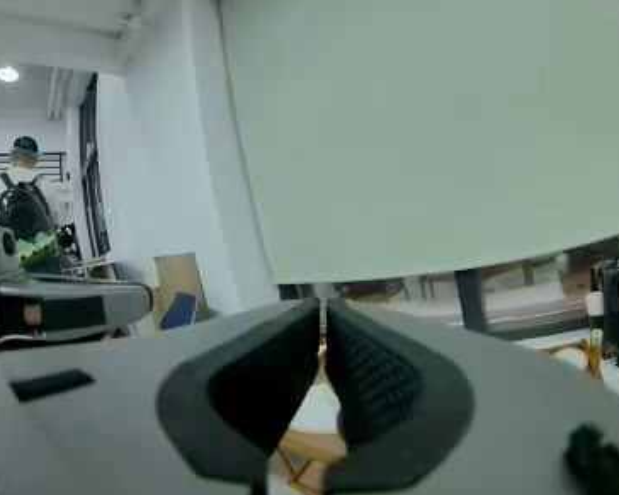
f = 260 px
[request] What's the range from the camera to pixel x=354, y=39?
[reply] 773 mm.
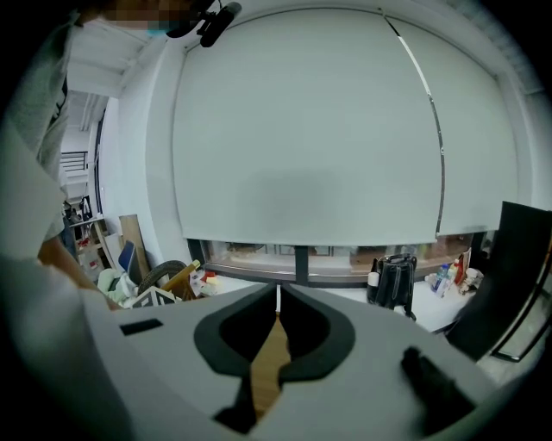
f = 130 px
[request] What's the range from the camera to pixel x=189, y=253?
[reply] 964 mm.
